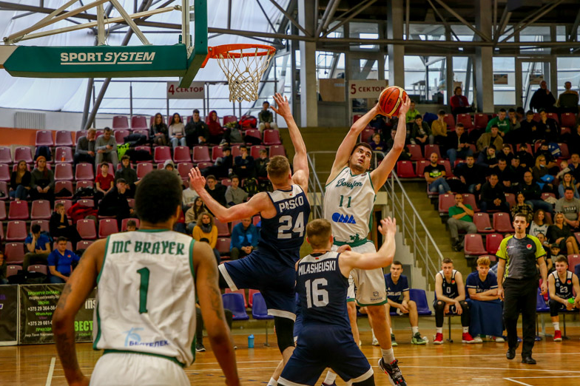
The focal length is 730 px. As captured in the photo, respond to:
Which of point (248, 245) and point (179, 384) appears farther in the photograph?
point (248, 245)

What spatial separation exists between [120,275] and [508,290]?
302 inches

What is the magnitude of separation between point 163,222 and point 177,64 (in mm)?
3794

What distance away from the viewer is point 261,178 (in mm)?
15965

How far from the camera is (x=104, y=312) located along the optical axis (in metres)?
3.05

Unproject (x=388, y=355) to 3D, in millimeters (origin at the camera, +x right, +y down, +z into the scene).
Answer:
(908, 1494, 6727)

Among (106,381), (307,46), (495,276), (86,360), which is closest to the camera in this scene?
(106,381)

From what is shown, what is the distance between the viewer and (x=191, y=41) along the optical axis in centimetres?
688

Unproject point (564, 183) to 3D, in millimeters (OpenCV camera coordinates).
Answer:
(6255, -229, 16773)

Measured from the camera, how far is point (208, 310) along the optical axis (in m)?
3.08

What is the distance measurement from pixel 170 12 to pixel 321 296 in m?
17.6

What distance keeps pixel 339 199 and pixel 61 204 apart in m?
8.83

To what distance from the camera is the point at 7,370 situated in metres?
9.50

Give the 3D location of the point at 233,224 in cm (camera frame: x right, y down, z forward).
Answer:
(-120, 66, 1535)

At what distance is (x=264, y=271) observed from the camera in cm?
610

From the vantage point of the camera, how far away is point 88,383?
3154 millimetres

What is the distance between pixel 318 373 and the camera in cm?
504

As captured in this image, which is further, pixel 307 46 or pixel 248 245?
pixel 307 46

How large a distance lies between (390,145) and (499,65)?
8.96 metres

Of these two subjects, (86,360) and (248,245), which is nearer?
(86,360)

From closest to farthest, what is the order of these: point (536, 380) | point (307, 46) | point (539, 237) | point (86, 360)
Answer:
1. point (536, 380)
2. point (86, 360)
3. point (539, 237)
4. point (307, 46)

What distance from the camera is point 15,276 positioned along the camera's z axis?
13.1 metres

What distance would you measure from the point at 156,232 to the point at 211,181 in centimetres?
1151
